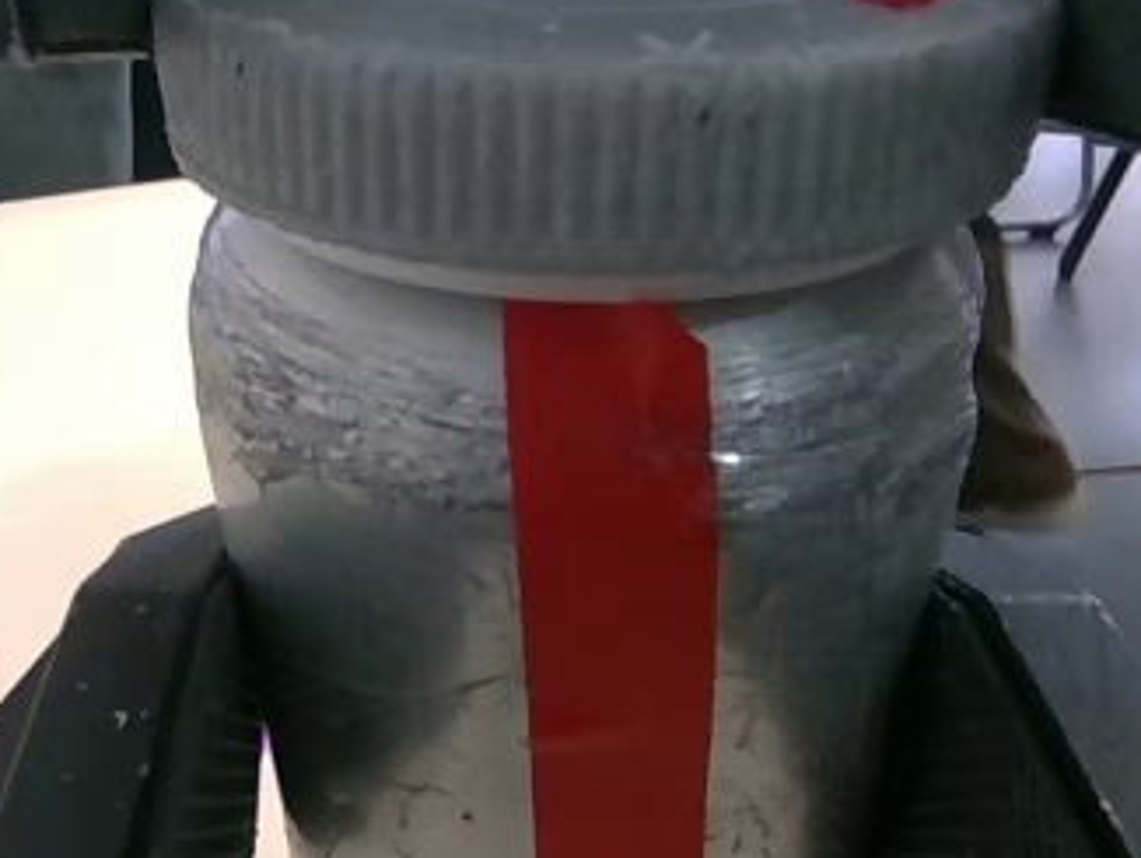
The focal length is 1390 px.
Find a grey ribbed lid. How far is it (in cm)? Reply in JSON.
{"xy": [540, 61], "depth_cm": 5.7}
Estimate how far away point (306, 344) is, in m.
0.069
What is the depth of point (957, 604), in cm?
7.8
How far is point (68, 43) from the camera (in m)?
0.066
